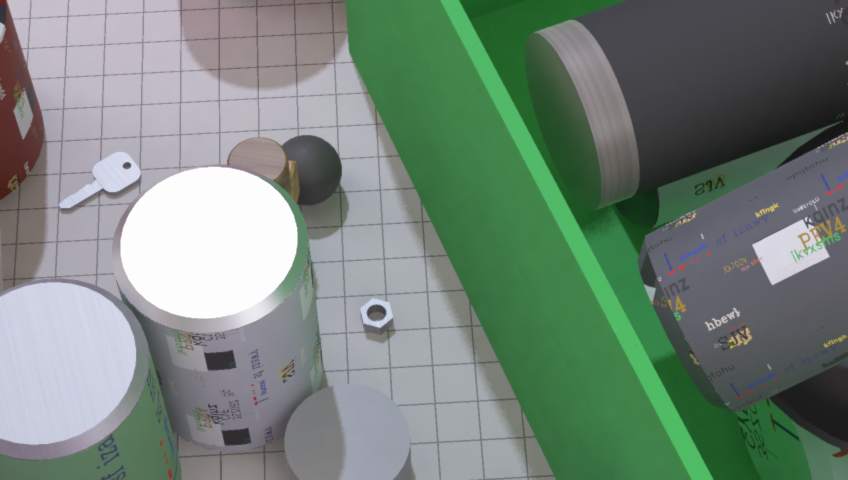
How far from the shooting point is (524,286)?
0.727m

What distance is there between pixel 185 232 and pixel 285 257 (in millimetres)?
40

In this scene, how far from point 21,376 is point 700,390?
0.241m

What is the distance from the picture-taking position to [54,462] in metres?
0.681

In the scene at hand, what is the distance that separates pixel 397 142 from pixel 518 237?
167 mm

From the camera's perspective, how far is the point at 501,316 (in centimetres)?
78.2

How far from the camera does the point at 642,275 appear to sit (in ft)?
2.148

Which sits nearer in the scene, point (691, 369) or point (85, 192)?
point (691, 369)

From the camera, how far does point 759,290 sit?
2.068 ft

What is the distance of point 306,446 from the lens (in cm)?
76.4

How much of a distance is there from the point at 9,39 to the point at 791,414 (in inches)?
14.07

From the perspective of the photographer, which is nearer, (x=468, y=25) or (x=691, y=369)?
(x=691, y=369)

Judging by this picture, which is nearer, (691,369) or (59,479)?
(691,369)

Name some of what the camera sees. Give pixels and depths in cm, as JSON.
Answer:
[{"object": "nut", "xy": [373, 308], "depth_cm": 82.6}, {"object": "can", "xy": [222, 302], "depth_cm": 70.5}]

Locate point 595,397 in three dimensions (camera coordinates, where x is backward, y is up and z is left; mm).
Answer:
(-681, -56, -61)

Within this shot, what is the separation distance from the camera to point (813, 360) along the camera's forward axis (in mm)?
642

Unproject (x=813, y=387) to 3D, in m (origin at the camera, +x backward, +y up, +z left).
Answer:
(-0.706, -0.054, -0.143)

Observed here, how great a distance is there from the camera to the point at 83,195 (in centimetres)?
85.8
